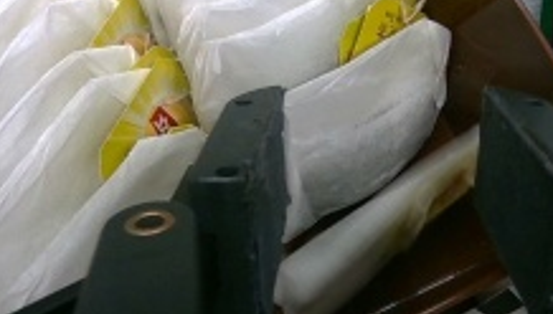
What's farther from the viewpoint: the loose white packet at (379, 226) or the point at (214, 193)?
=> the loose white packet at (379, 226)
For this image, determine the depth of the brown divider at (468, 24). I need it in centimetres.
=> 12 centimetres
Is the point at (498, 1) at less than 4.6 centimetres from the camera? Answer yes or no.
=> no
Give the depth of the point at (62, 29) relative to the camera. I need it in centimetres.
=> 11 centimetres
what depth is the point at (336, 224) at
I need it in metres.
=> 0.12 metres
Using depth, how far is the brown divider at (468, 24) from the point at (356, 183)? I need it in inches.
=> 2 inches
